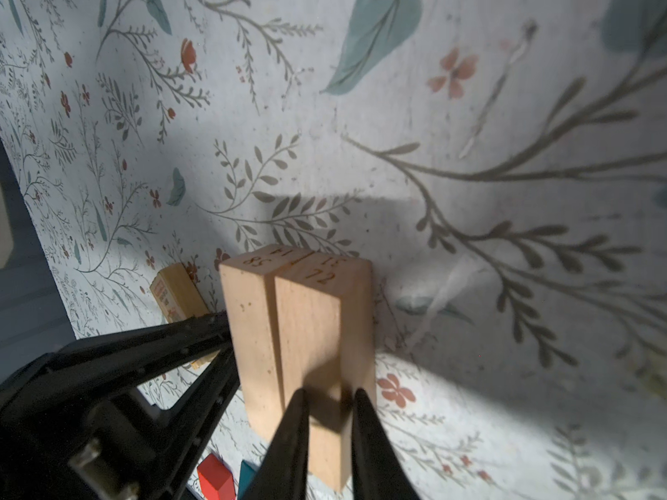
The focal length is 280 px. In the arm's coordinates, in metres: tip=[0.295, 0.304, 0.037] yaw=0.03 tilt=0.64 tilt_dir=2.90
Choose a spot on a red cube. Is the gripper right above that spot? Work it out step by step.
Red cube: pixel (215, 474)
Where the gripper would land: (327, 404)
Error right in the image ≈ -0.129 m
Error up in the image ≈ -0.163 m
Image right, in the arm's axes = (cos(yaw), sin(yaw)) = (cos(0.03), sin(0.03)) = (1.000, 0.030)
Image up, in the arm's axes = (-sin(yaw), cos(yaw)) = (-0.030, 1.000)
Move = error right · image right + error up · image up = -0.129 · (1.000, 0.030) + (-0.163) · (-0.030, 1.000) = (-0.124, -0.167) m
Goal = tip + move = (0.295, 0.304) + (-0.124, -0.167) = (0.171, 0.137) m
Length of the move = √((-0.124)² + (-0.167)²) = 0.208 m
Lined up (within 0.02 m)? 0.208 ≥ 0.02, so no
